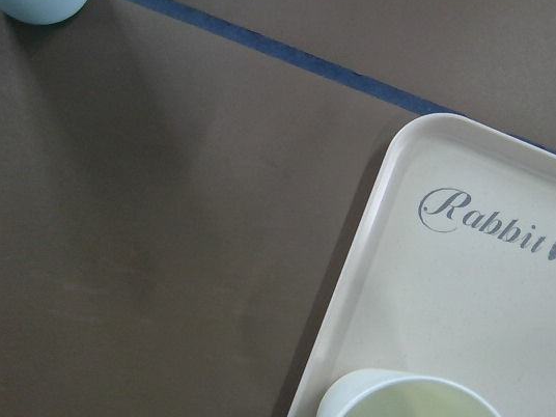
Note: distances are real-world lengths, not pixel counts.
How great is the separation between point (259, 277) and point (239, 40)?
13.5 centimetres

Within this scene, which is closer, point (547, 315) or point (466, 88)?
point (547, 315)

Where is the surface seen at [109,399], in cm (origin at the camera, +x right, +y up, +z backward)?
(-8.5, -9.7, -24.5)

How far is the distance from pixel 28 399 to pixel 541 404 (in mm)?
267

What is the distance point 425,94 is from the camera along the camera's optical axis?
0.28m

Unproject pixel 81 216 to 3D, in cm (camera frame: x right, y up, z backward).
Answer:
(-10.4, -0.4, -26.0)

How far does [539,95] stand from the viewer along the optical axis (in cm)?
28.2

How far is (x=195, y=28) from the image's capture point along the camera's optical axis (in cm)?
28.0

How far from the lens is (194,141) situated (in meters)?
0.27

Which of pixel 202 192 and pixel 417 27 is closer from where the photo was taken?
pixel 202 192

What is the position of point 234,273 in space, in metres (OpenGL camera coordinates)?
(-0.023, -0.035, -0.258)

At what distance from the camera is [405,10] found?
11.31 inches

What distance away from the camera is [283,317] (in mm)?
255

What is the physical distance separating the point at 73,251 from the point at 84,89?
89 millimetres

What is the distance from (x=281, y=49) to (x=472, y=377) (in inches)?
8.28

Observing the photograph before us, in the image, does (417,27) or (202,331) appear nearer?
(202,331)

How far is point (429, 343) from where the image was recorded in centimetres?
25.4

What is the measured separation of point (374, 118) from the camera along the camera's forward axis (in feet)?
0.90

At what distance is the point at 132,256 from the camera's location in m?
0.26

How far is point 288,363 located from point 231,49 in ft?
0.58

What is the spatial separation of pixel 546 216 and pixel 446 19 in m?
0.13
